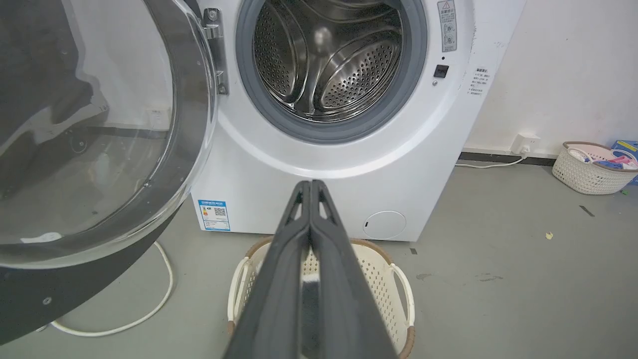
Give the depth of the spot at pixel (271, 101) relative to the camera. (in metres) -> 0.480 m.
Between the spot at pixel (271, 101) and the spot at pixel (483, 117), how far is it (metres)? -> 0.980 m.
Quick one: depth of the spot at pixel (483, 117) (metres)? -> 1.029 m.
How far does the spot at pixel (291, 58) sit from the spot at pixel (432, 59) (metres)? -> 0.468 m.
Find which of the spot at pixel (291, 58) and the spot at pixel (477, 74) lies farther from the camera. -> The spot at pixel (291, 58).
